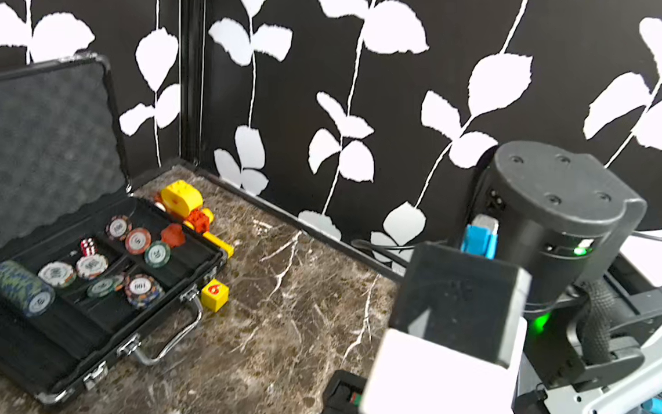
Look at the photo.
Find a yellow die and give the pixel. [216, 294]
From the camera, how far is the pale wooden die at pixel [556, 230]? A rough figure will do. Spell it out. No pale wooden die visible.
